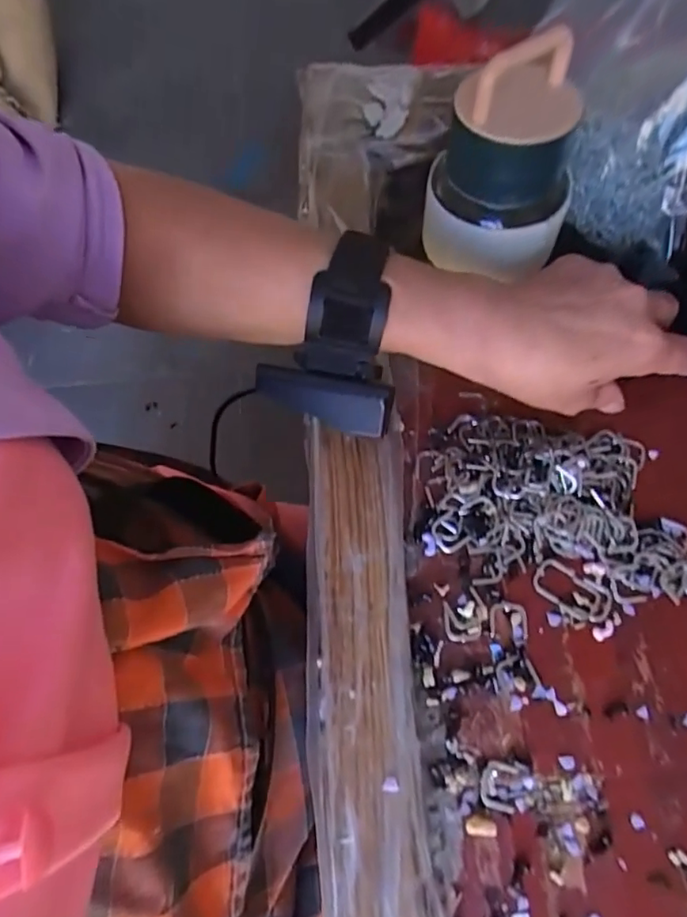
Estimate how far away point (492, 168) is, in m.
0.253
